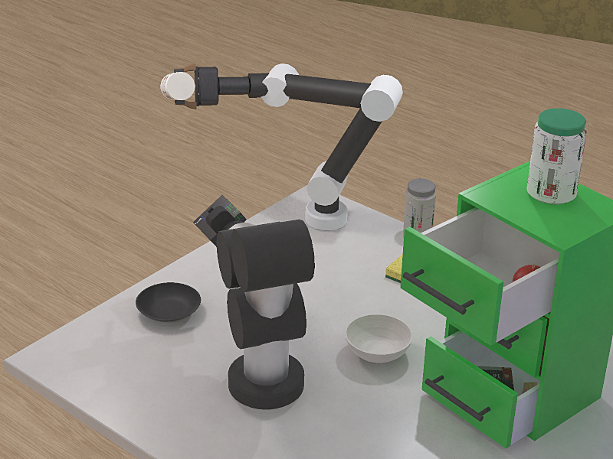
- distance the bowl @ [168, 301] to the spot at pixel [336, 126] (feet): 8
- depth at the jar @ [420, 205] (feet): 9
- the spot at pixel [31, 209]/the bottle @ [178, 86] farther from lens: spot at pixel [31, 209]
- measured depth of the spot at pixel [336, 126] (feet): 16
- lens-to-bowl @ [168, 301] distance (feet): 8
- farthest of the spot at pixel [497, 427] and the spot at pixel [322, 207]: spot at pixel [322, 207]
